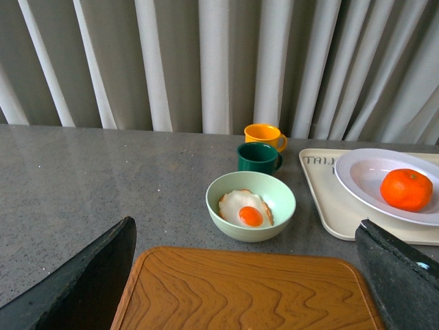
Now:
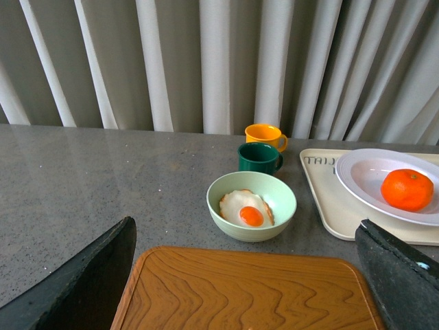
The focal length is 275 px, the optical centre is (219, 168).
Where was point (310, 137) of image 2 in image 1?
[309, 137]
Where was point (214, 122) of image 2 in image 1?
[213, 122]
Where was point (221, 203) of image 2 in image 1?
[220, 203]
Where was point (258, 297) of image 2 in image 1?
[258, 297]
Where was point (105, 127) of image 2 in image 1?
[105, 127]
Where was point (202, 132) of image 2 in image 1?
[201, 132]
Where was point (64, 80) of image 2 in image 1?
[63, 80]
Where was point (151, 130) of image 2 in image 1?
[151, 130]
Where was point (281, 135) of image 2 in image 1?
[280, 135]
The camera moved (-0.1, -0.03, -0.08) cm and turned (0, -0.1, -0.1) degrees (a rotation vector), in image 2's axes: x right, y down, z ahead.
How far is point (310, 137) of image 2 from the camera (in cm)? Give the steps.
Same point in image 1: (309, 137)
Lens distortion: small
With the camera's turn undone = (309, 137) rotated by (0, 0.1, 0.1) degrees = (310, 137)
Shift in x = 310 - 310 = 0 px, too small to triangulate
Depth by eye ≈ 70.5 cm
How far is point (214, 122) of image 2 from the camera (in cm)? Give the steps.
Same point in image 1: (213, 122)
Lens distortion: small
With the camera's turn undone = (213, 122) rotated by (0, 0.1, 0.1) degrees = (214, 122)
Shift in x = 214 - 214 = 0 px, too small to triangulate
Depth by eye ≈ 68.4 cm
